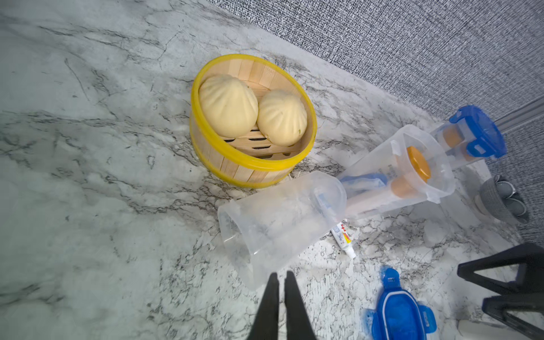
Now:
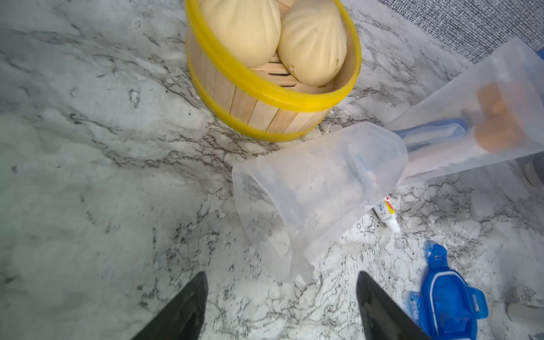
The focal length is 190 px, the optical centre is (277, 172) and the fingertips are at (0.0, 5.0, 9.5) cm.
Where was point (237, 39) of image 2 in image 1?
[226, 123]
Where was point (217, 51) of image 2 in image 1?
[210, 135]
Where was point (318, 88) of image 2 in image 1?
[287, 147]
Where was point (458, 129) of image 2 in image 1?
[379, 182]
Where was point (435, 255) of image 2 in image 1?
[389, 277]
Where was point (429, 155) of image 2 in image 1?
[368, 198]
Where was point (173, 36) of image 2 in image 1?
[180, 113]
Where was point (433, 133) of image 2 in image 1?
[367, 183]
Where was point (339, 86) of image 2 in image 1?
[301, 148]
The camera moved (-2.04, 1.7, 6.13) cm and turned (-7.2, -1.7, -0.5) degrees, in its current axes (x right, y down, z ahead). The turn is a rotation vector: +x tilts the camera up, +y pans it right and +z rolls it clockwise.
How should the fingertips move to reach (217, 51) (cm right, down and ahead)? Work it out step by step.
Same point in image 1: (210, 135)
Lens distortion: small
With the camera's turn undone = (210, 135) rotated by (7.2, 1.7, 0.5) degrees = (215, 109)
Parallax in y = 109 - 51 = 58 px
Pixels from centre = 109 - 172 = -63 px
Depth = (focal length * move down - pixels from centre * move ahead) / parallax = (190 * 1.7 - (-63) * 6.13) / 58 = (323 - (-386.19)) / 58 = 709.19 / 58 = 12.2 cm
Right of the camera ~ -3.9 cm
Down from the camera ~ -7.3 cm
From the fingertips = (right, down, depth) - fingertips = (-3.9, -7.3, 12.2) - (0.0, 5.0, 9.5) = (-3.9, -12.3, 2.7) cm
Would closing now pinch that exact spot? no
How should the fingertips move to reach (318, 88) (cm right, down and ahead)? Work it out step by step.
Same point in image 1: (287, 147)
Lens distortion: small, but non-square pixels can throw off triangulation
Depth ~ 19.5 cm
Right of the camera ~ 4.1 cm
Down from the camera ~ -8.1 cm
From the fingertips = (right, down, depth) - fingertips = (4.1, -8.1, 19.5) - (0.0, 5.0, 9.5) = (4.1, -13.1, 10.0) cm
Would closing now pinch that exact spot? no
